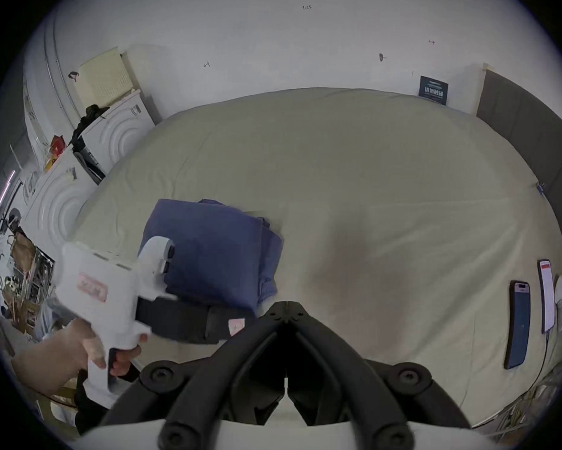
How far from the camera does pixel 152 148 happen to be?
647 millimetres

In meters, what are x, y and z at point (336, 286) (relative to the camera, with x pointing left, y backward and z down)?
(-0.067, -0.201, 0.074)

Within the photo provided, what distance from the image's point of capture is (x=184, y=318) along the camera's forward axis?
13.2cm

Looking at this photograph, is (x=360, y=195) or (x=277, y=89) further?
(x=277, y=89)

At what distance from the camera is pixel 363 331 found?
0.16 meters

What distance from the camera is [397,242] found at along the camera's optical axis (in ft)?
0.70

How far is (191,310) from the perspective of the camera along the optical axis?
0.14m

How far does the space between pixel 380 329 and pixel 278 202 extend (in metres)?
0.24

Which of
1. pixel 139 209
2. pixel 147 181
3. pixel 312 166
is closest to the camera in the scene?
pixel 312 166

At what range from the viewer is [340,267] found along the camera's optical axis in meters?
0.21

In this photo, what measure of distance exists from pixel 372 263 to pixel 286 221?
136 mm

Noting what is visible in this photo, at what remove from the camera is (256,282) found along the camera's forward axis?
0.21 m

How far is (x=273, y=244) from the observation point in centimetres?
24.3

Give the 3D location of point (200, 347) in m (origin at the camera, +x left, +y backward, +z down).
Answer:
(0.104, -0.181, 0.156)

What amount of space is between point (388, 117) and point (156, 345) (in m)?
0.76

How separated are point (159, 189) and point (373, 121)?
2.033 feet

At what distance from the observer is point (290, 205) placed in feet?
0.93

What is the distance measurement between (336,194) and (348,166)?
0.261 feet

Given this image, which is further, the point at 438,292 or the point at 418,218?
the point at 418,218

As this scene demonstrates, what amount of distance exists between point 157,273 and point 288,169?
0.28m

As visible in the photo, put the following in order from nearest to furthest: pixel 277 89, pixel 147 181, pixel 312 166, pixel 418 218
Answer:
pixel 418 218, pixel 312 166, pixel 147 181, pixel 277 89

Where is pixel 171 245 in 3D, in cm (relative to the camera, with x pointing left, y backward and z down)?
(11.9, -17.1, 2.2)

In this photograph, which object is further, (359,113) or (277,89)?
(277,89)
